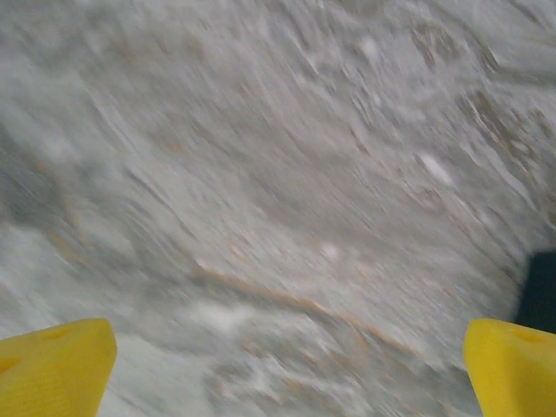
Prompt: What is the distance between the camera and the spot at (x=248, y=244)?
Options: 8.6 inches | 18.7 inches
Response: 8.6 inches

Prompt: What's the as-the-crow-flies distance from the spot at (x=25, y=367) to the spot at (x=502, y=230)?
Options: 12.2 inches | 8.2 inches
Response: 12.2 inches

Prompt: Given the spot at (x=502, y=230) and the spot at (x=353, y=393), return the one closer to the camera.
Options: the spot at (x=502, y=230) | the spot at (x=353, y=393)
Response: the spot at (x=353, y=393)

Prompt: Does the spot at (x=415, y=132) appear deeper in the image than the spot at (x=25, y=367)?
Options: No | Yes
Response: Yes

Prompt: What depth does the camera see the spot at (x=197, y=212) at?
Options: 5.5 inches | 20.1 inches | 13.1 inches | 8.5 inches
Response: 8.5 inches

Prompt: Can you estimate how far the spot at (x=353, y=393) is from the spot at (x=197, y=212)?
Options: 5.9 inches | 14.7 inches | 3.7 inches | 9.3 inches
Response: 5.9 inches

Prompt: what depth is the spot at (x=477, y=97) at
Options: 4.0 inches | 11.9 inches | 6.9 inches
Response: 11.9 inches

